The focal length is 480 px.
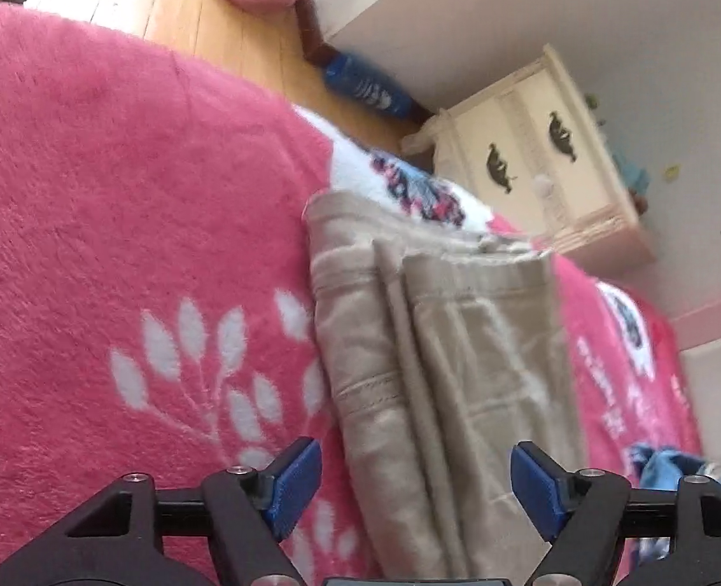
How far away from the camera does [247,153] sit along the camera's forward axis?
203 millimetres

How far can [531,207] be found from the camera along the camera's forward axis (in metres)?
1.083

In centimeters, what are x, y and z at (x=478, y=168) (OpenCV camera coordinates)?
(30.3, -33.4, 120.0)

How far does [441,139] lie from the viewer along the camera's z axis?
130.1 centimetres

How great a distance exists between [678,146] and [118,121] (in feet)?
4.993

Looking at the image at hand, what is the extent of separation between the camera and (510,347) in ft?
0.788

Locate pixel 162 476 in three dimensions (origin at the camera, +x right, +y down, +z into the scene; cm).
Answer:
(-6.1, 5.3, 12.6)

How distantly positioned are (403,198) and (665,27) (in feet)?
4.844

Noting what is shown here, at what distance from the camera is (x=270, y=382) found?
0.171 meters

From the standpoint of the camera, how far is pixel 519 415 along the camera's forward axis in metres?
0.232

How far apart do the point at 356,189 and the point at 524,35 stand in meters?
1.261

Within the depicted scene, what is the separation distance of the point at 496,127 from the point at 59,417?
125.0cm

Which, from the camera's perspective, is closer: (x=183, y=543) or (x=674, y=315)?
(x=183, y=543)

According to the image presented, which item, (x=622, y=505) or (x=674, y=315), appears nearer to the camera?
(x=622, y=505)

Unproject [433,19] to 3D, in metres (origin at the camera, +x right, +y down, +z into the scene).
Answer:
(0.173, -0.752, 1.133)

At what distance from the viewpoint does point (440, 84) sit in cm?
136.6

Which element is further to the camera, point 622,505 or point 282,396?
point 282,396

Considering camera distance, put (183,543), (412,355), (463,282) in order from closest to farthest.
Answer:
1. (183,543)
2. (412,355)
3. (463,282)

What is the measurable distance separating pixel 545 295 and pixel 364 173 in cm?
12.8

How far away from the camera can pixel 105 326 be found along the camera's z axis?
130mm

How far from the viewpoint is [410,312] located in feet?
0.601

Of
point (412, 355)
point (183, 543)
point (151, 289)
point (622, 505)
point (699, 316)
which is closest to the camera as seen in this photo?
point (622, 505)

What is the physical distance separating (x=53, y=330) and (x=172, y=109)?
10.5 cm
